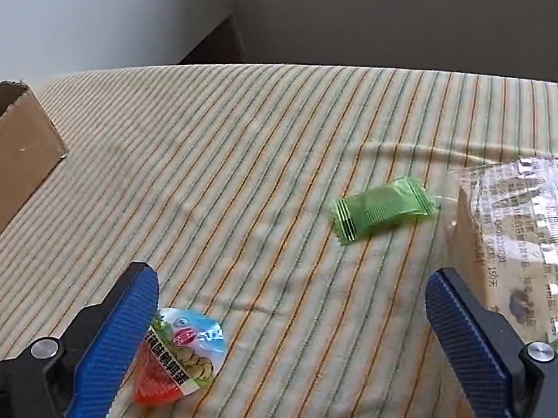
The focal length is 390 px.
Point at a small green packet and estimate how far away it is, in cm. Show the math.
Position in the image: (401, 201)
Edge pixels: (332, 225), (426, 193)
Apparent span = √((426 - 332)² + (225 - 193)²) = 99 px
Physical span ≈ 4.7 cm
Distance from the camera = focal length · physical span / apparent span = 390 · 4.7 / 99 = 18.5 cm
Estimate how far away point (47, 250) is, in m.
0.206
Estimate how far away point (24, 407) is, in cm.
4.8
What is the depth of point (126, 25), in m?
0.522
